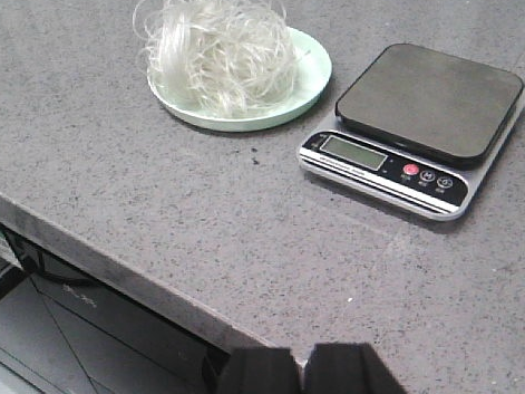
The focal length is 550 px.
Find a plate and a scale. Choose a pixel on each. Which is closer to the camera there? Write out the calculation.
Plate: at (313, 64), depth ≈ 57.3 cm
Scale: at (412, 136), depth ≈ 45.4 cm
Compare the depths: 45.4 < 57.3
Closer: scale
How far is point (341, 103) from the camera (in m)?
0.48
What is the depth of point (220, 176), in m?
0.48
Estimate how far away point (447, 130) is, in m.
0.46
